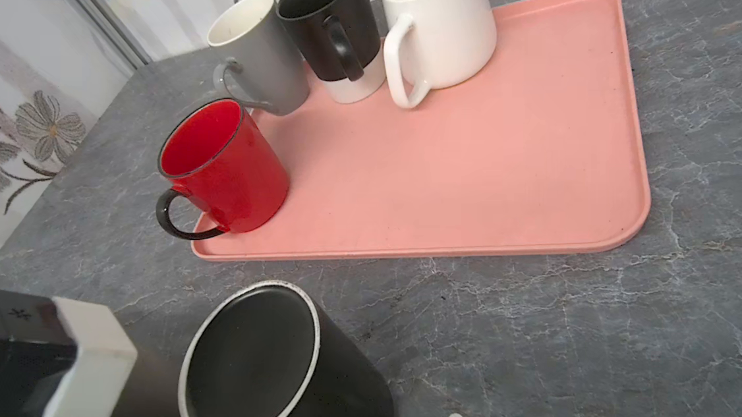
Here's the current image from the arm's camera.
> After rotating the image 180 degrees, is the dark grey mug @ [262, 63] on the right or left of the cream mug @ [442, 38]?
Right
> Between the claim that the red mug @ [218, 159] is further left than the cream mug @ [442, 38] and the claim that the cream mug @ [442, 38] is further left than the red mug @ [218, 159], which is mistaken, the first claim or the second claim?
The second claim
